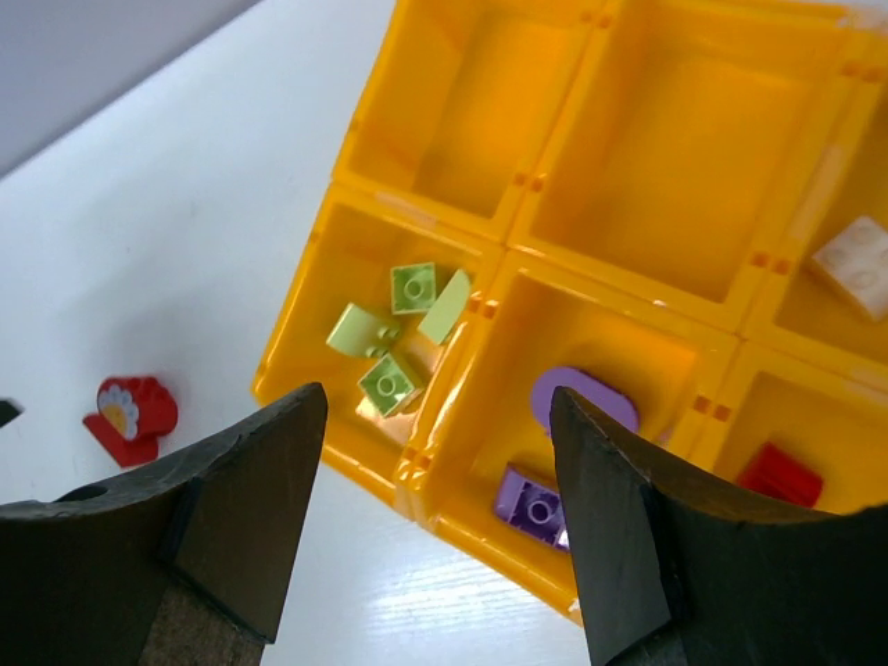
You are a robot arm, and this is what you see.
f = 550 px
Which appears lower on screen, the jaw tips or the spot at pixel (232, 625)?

The spot at pixel (232, 625)

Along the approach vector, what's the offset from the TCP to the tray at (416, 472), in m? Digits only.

0.048

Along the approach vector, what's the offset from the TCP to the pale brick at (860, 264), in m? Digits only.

0.121

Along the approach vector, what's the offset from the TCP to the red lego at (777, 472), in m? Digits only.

0.045

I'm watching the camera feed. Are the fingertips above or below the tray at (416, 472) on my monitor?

Above

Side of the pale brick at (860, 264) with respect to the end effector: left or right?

right

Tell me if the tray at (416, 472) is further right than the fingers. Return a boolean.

False

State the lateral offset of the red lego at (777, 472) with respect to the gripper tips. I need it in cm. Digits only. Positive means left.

-17.6

